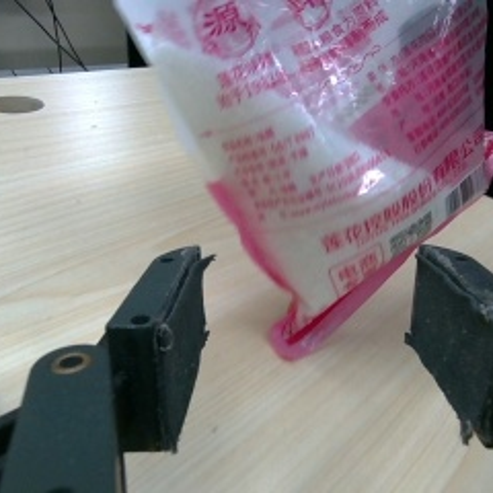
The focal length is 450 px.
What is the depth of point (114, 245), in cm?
25.0
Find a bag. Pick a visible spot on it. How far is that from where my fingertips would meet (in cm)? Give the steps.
Where the fingertips would meet: pixel (313, 276), depth ~ 11.4 cm
Bag: pixel (333, 144), depth ~ 15.6 cm
Forward = object depth - fingertip depth = 15.6 - 11.4 = 4.2 cm
Right of the fingertips ~ 1.1 cm
Down from the fingertips ~ -4.3 cm
Distance = sqrt(forward**2 + right**2 + down**2) = sqrt(4.2**2 + 1.1**2 + (-4.3)**2) = 6.1 cm
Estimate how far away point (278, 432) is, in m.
0.170
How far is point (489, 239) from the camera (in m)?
0.318
